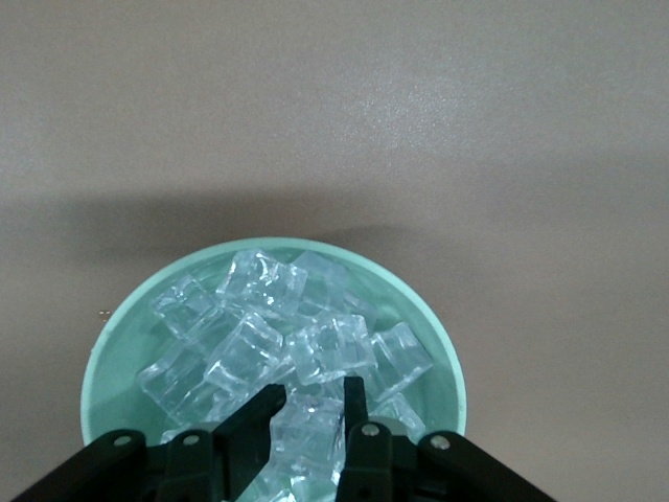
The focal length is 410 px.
### The ice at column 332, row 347: which way does the green bowl at column 133, row 339 have to move to get there, right or left?
right

### The gripper's maximum opening is 0.7 inches. Is the ice narrow enough to go between the fingers? Reply YES or NO.
NO

